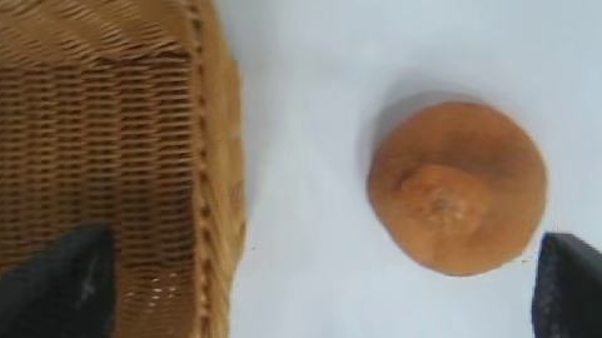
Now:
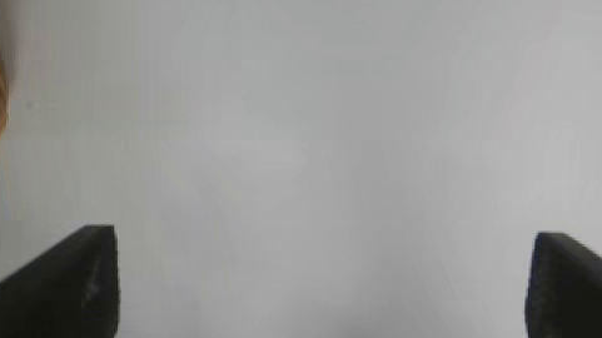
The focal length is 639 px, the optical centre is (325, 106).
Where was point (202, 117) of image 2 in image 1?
[392, 269]
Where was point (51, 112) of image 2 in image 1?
[275, 252]
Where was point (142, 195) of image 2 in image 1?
[334, 334]
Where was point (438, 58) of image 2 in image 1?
[601, 238]
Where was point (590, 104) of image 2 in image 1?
out of view
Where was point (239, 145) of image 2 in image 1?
[421, 298]
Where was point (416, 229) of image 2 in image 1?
out of view
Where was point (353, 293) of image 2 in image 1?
out of view
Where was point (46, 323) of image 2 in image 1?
on the gripper
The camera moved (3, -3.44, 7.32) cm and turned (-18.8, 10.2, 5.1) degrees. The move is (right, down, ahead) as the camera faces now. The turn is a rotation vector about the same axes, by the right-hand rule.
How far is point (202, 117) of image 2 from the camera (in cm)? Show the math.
In image 1: (392, 269)
Lens distortion: small
Without the rotation = (392, 269) rotated by (18.8, -10.2, -5.1) degrees = (281, 54)
Parallax in x = 281 - 202 = 79 px
Pixels from centre = 281 - 325 = -44 px
Depth = (focal length * move right - pixels from centre * move ahead) / parallax = (639 * 3 - (-44) * 7.32) / 79 = (1917 - (-322.08)) / 79 = 2239.08 / 79 = 28.3 cm
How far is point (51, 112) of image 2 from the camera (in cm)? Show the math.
In image 1: (275, 252)
Lens distortion: small
Without the rotation = (275, 252) rotated by (18.8, -10.2, -5.1) degrees = (163, 50)
Parallax in x = 163 - 51 = 112 px
Pixels from centre = 163 - 325 = -162 px
Depth = (focal length * move right - pixels from centre * move ahead) / parallax = (639 * 3 - (-162) * 7.32) / 112 = (1917 - (-1185.84)) / 112 = 3102.84 / 112 = 27.7 cm
